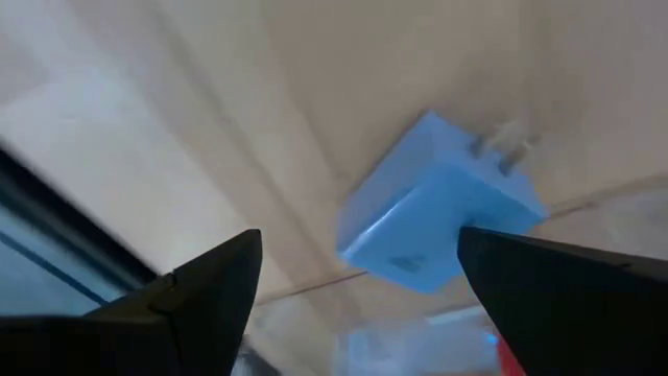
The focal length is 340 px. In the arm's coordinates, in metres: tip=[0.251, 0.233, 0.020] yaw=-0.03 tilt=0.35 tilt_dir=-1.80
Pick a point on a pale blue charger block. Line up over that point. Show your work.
Pale blue charger block: pixel (434, 189)
Going straight down, the gripper lands at: (366, 226)
Error right in the image ≈ 0.019 m
Error up in the image ≈ 0.019 m
Image right, in the arm's axes = (cos(yaw), sin(yaw)) = (cos(-0.03), sin(-0.03)) = (1.000, -0.030)
Image up, in the arm's axes = (-sin(yaw), cos(yaw)) = (0.030, 1.000)
Move = error right × image right + error up × image up = 0.019 × (1.000, -0.030) + 0.019 × (0.030, 1.000) = (0.020, 0.018) m
Goal = tip + move = (0.251, 0.233) + (0.020, 0.018) = (0.271, 0.251) m
Length of the move = √(0.020² + 0.018²) = 0.027 m
Already lined up (within 0.02 m)? 0.027 ≥ 0.02, so no
